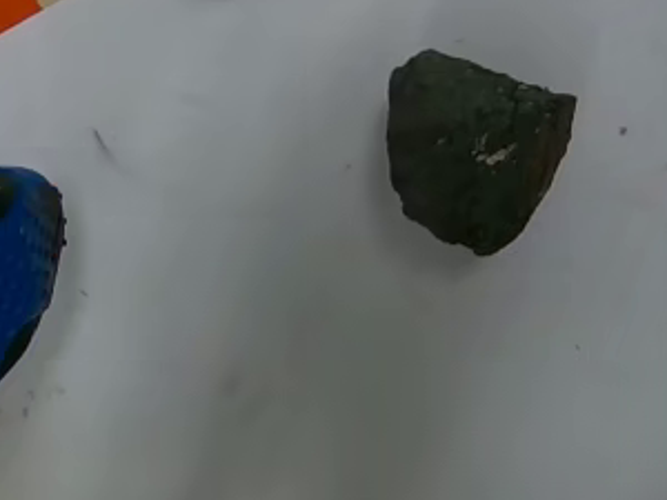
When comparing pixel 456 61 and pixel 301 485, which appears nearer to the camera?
pixel 456 61

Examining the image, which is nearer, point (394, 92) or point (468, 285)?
point (394, 92)

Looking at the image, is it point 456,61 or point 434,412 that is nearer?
point 456,61

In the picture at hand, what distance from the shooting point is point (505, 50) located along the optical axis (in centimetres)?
11.8

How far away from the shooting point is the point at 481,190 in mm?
108

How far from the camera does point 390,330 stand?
13.5 centimetres

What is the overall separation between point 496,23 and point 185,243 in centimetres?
5.4

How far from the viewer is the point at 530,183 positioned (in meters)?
0.11

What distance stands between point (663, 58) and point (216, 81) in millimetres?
61

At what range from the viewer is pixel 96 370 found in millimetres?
135

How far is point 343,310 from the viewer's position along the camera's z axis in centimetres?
13.3

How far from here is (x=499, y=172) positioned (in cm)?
10.7

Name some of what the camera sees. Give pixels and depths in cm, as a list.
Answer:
- dark lumpy mineral [479, 147]: 10.5 cm

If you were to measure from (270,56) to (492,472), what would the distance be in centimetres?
7.7

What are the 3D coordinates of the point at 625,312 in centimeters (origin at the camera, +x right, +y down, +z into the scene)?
(4.5, 0.9, 13.5)

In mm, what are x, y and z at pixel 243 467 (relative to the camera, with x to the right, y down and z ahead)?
(-15, 35, 144)

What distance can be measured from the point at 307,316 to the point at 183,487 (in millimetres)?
37

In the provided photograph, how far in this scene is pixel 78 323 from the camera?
13.2 centimetres
